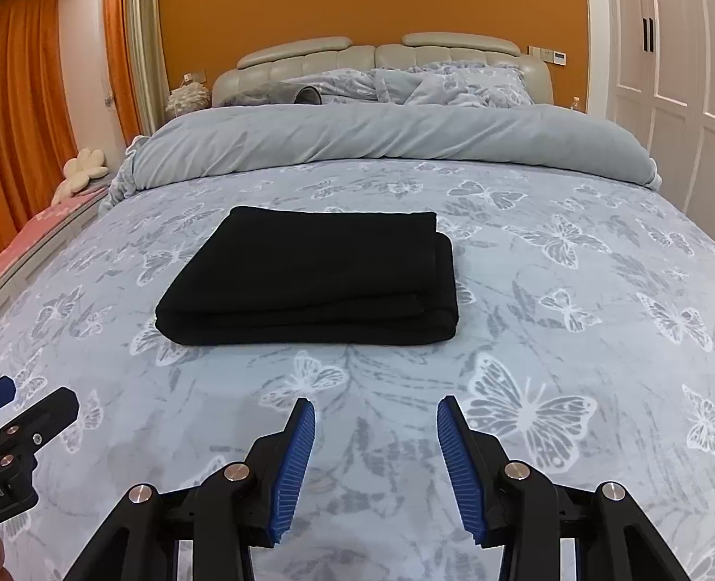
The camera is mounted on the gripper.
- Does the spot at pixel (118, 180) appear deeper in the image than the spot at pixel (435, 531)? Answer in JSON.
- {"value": true}
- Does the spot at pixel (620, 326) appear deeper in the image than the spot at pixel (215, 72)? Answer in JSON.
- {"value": false}
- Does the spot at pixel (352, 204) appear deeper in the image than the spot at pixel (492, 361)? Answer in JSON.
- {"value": true}
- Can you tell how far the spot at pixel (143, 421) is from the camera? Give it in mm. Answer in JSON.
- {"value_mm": 251}
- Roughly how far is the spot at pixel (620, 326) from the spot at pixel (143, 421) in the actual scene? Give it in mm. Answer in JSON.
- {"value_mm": 494}
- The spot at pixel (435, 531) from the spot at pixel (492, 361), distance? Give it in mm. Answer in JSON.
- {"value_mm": 155}
